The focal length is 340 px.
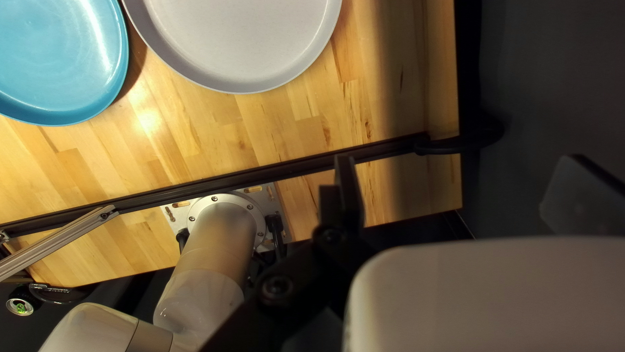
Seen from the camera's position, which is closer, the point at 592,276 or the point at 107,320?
the point at 592,276

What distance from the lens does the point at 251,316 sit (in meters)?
0.09

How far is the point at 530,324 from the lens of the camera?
0.06 m

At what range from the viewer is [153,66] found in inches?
17.59

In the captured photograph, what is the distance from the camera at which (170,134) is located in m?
0.49

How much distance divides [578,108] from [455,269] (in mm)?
416

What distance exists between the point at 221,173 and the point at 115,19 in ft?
0.78

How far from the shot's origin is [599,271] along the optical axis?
7.0cm

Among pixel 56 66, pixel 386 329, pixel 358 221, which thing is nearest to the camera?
pixel 386 329

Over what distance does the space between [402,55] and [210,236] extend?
0.34m

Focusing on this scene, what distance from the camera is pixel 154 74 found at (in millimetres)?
452

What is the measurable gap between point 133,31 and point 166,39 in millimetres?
42

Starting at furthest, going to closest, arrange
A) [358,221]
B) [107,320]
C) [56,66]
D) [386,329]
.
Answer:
[56,66], [107,320], [358,221], [386,329]

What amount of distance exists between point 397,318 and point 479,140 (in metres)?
0.45

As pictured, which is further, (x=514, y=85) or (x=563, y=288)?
(x=514, y=85)

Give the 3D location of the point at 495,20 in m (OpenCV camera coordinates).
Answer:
(0.267, -0.220, 0.494)

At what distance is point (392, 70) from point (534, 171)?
0.25m

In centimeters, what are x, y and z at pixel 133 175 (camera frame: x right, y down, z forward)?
(-26.7, 0.2, 52.6)

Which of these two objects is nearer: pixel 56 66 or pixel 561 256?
pixel 561 256

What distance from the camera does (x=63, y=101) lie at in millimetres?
463

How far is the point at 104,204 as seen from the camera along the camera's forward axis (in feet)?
1.80

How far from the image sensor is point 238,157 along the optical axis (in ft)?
1.69

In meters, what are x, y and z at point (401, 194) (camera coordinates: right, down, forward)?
(0.147, 0.031, 0.551)
